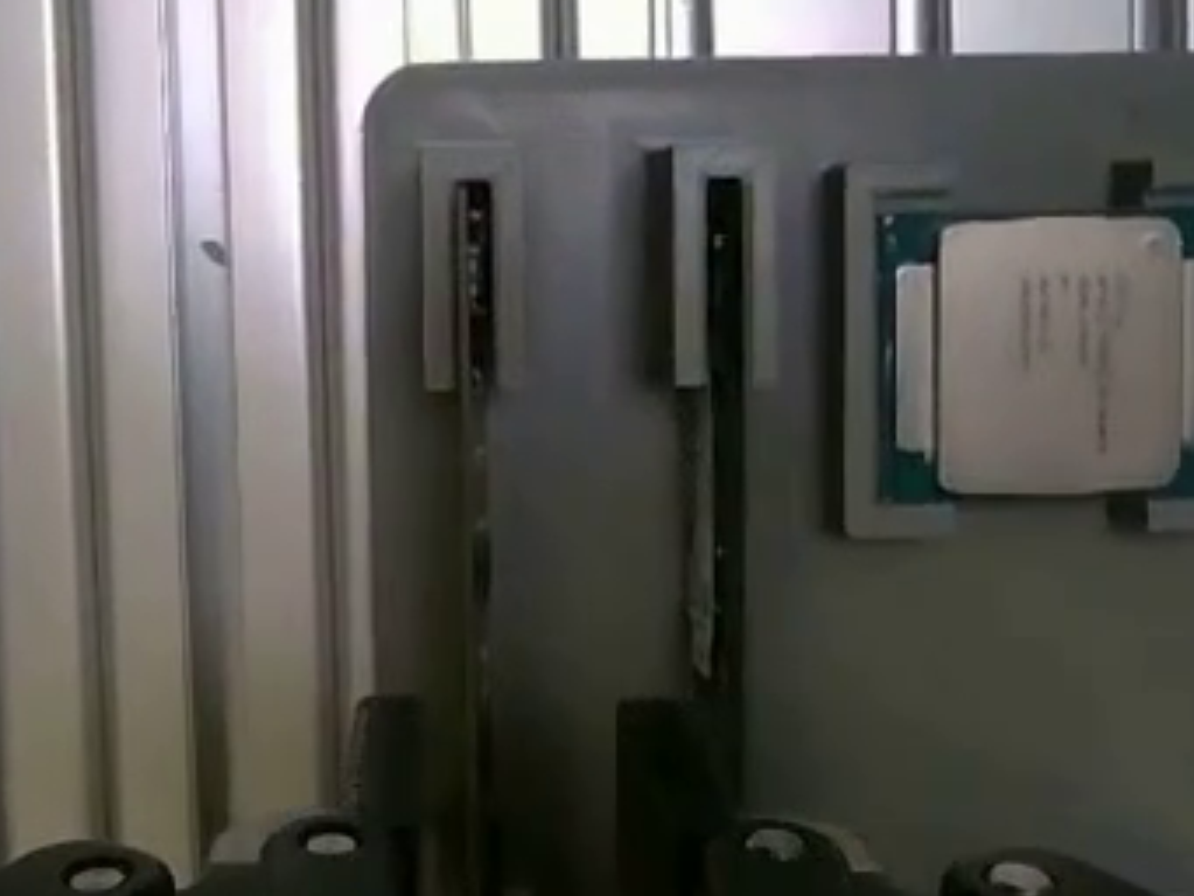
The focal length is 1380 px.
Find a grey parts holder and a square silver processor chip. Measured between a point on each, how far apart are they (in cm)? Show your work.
Grey parts holder: at (1062, 677), depth ≈ 22.4 cm
Square silver processor chip: at (1055, 309), depth ≈ 20.8 cm
Offset in the image plane ≈ 6.1 cm
Depth offset = 22.4 − 20.8 = 1.6 cm
Distance = √(offset in the image plane² + depth offset²) = √(6.1² + 1.6²) = 6.3 cm
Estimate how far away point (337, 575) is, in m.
0.234
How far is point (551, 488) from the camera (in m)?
0.223
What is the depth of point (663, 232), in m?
0.213
